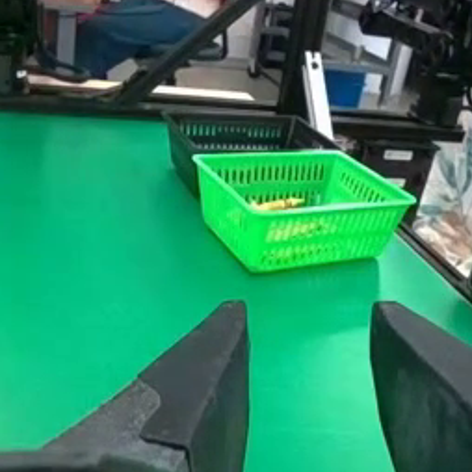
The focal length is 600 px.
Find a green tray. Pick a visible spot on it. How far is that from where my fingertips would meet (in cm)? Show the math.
Where the fingertips would meet: at (310, 332), depth ≈ 11.0 cm
Green tray: at (337, 229), depth ≈ 46.7 cm
Ahead = object depth - fingertip depth = 46.7 - 11.0 = 35.7 cm
Right of the fingertips ≈ 5.4 cm
Down from the fingertips ≈ -1.7 cm
Straight-line distance = √(ahead² + right² + down²) = √(35.7² + 5.4² + (-1.7)²) = 36.1 cm
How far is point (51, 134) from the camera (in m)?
0.647
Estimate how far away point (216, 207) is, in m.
0.480
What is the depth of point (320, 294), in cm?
44.0
